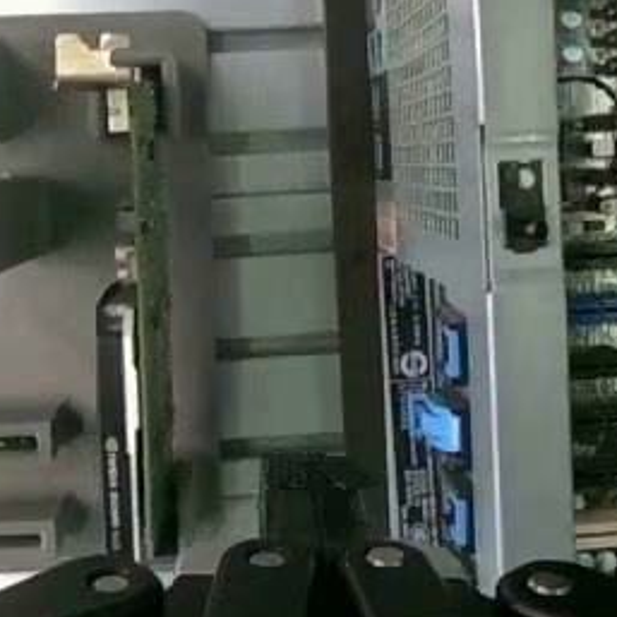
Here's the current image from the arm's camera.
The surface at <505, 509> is 16.9 centimetres above the table.
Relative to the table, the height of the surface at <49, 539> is 3.1 centimetres.
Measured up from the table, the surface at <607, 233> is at 2.0 centimetres.
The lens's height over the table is 36.8 centimetres.
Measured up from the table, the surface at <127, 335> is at 8.2 centimetres.
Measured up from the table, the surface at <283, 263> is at 0.0 centimetres.
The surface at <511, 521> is 16.9 centimetres above the table.
